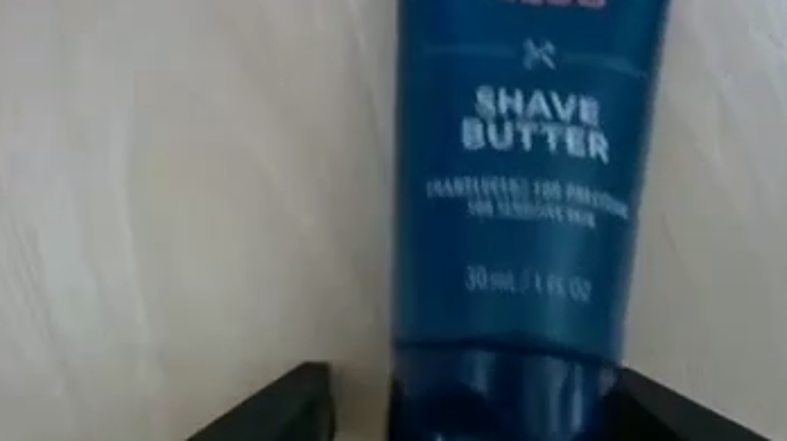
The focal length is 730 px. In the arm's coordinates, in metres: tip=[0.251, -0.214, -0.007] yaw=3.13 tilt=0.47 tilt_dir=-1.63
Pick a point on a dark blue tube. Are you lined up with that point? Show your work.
Dark blue tube: at (534, 123)
Where the gripper would land: (460, 395)
Offset right in the image ~ 0.007 m
Offset up in the image ~ 0.034 m
Image right, in the arm's axes = (cos(yaw), sin(yaw)) = (cos(3.13), sin(3.13)) = (-1.000, 0.012)
Image up, in the arm's axes = (-sin(yaw), cos(yaw)) = (-0.012, -1.000)
Move = offset right * image right + offset up * image up = 0.007 * (-1.000, 0.012) + 0.034 * (-0.012, -1.000) = (-0.007, -0.034) m
New position = tip + move = (0.251, -0.214) + (-0.007, -0.034) = (0.244, -0.248) m
Length of the move = sqrt((-0.007)**2 + (-0.034)**2) = 0.035 m
Lined up (within 0.02 m)? 0.035 >= 0.02, so no
